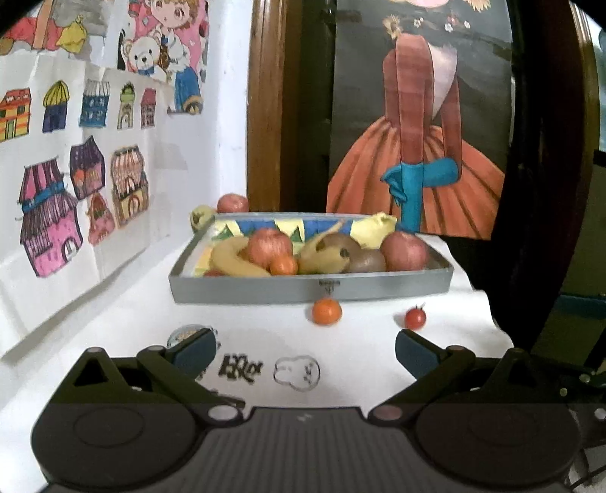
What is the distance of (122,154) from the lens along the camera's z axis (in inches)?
11.29

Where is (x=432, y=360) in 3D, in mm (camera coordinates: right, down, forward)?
(51, 39, 99)

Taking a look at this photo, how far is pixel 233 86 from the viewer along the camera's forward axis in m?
0.53

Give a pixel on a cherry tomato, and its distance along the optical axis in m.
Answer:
(415, 317), 0.278 m

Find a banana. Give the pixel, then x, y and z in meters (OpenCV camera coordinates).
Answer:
[233, 262], at (-0.091, -0.001, 0.349)

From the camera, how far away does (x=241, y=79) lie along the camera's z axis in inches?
20.38

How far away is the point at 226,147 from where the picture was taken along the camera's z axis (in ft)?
1.93

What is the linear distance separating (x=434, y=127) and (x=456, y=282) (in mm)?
565

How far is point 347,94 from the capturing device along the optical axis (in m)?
0.69

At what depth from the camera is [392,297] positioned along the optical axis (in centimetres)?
33.3

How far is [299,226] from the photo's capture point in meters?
0.53

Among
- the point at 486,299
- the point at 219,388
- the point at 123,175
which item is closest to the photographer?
the point at 219,388

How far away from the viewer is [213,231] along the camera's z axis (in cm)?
49.8

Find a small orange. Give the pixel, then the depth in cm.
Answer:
(327, 311), 28.3 cm

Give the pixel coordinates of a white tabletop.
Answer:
(360, 353)

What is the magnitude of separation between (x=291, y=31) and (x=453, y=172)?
2.037 feet

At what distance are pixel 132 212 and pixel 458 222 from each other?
35.23 inches

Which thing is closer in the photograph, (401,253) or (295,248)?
(401,253)

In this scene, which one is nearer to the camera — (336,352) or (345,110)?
(336,352)

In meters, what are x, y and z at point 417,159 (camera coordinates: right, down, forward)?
(0.337, -0.311, 0.753)

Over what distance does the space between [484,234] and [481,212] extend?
0.08 meters
